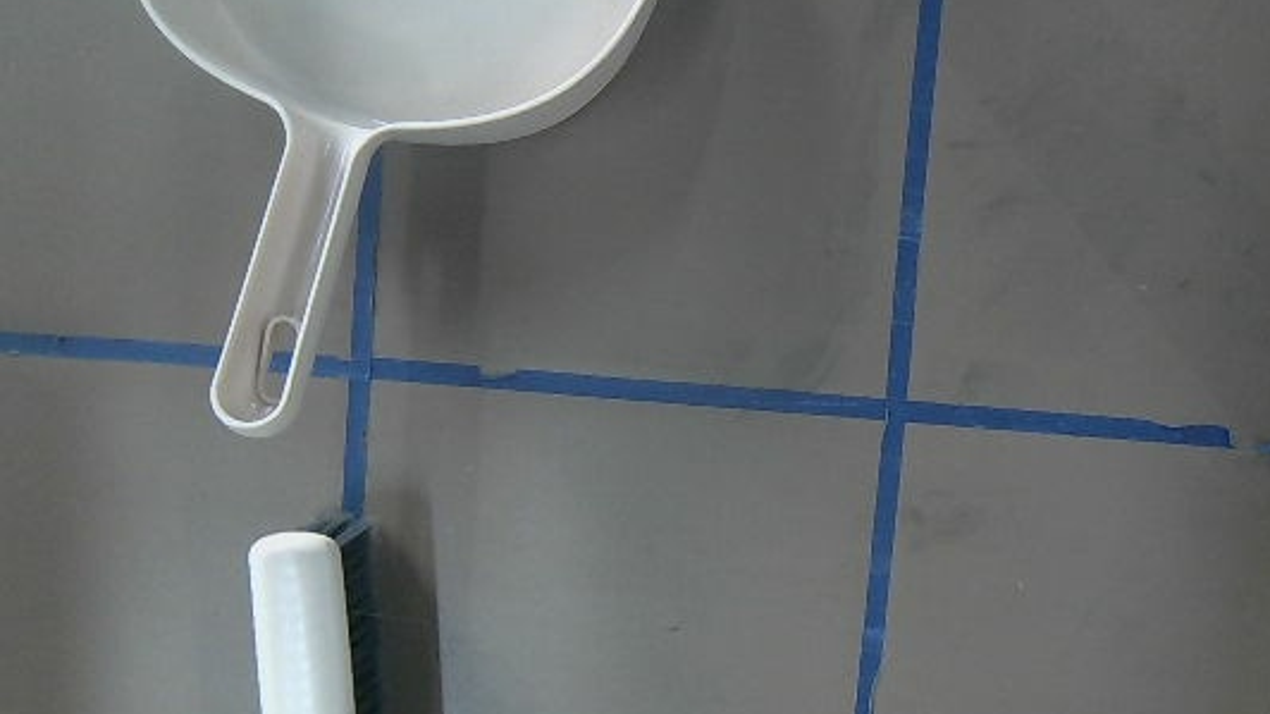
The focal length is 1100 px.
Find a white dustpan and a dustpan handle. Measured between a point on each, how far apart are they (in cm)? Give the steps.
White dustpan: pixel (373, 34), depth ≈ 49.0 cm
Dustpan handle: pixel (316, 197), depth ≈ 43.9 cm
Offset in the image plane ≈ 8.6 cm
Depth offset = 49.0 − 43.9 = 5.1 cm
Straight-line distance = √(offset in the image plane² + depth offset²) = √(8.6² + 5.1²) = 10.0 cm
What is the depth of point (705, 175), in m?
0.49
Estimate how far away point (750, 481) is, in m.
0.51
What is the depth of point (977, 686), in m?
0.51
